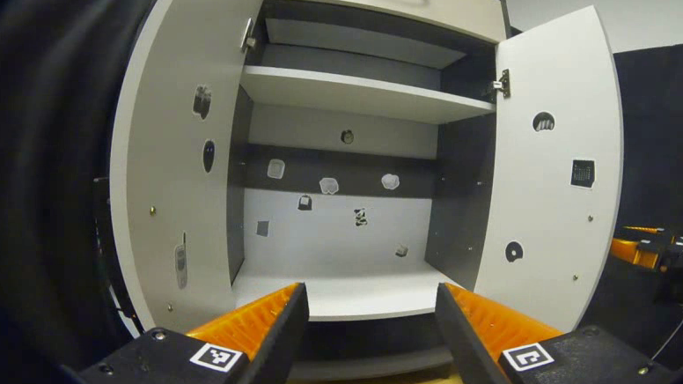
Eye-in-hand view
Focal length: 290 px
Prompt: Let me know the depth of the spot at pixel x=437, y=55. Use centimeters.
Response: ~57.1 cm

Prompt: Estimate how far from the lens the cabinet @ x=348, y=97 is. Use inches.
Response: ~19.8 in

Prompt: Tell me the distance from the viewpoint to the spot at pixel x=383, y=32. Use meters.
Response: ~0.470 m

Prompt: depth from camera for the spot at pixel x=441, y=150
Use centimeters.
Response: ~68.7 cm

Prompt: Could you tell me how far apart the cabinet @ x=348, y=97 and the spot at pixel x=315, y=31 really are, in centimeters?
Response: ~20.0 cm

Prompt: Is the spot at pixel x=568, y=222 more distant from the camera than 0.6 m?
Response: no

